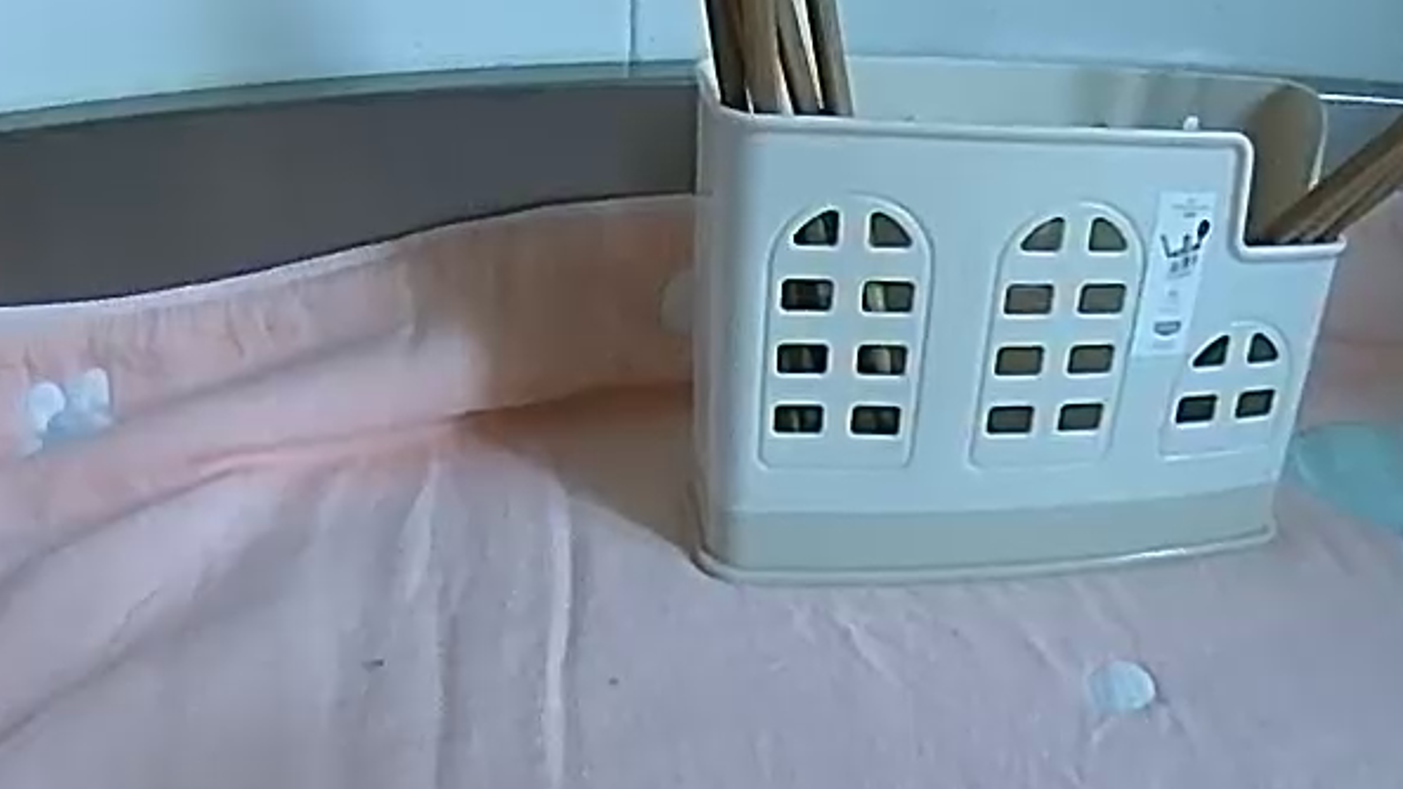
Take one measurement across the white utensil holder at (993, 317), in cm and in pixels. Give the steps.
Physical span ≈ 15.6 cm
Edges: (1016, 64), (1016, 572)
Span in the image = 572 - 64 = 508 px
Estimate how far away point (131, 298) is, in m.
0.45
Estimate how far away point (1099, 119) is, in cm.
43.7
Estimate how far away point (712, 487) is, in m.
0.42
